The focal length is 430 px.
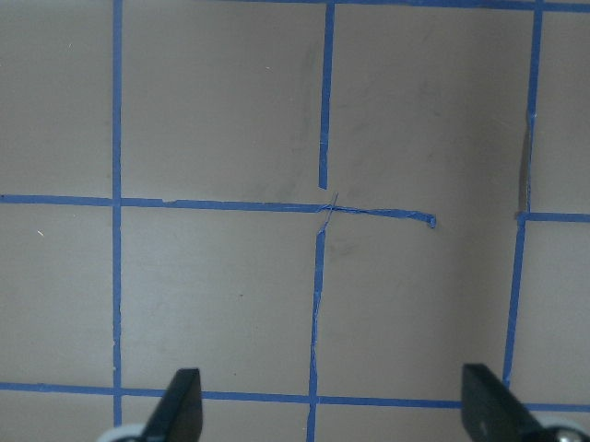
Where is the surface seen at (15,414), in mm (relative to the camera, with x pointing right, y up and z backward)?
(-357, -245, -540)

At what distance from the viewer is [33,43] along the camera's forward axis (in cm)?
49.1

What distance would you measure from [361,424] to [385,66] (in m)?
0.43

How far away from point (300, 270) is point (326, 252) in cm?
3.9

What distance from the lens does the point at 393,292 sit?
0.52 meters

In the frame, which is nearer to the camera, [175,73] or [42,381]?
[175,73]

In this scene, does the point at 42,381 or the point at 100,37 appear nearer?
the point at 100,37

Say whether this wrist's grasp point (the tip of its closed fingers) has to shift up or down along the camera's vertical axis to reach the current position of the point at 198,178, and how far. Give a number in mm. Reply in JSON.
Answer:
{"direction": "up", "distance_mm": 110}

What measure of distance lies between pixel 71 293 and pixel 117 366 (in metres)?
0.11

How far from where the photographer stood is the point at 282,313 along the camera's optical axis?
0.52m

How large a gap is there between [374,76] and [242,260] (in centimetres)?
26.4

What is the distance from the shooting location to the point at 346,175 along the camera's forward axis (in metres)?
0.50

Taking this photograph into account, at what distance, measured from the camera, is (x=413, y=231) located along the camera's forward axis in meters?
0.51

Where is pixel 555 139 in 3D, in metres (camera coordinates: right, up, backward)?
(0.301, 0.097, -0.496)

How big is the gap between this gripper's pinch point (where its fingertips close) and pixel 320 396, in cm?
40.5

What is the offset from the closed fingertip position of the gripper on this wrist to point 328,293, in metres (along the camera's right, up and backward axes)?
(0.027, -0.028, -0.358)

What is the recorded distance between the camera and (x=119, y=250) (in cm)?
51.5

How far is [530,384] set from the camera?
52.8 centimetres

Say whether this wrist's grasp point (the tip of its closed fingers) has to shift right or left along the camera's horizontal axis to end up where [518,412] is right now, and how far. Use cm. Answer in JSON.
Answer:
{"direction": "right", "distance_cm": 4.7}

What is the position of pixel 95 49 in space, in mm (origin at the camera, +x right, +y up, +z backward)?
(-231, 199, -490)

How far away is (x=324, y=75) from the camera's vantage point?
0.49 m

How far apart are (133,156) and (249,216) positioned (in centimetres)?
15.4

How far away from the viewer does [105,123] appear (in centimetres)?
49.9

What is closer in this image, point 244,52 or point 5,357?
point 244,52

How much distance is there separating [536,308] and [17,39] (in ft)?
2.27
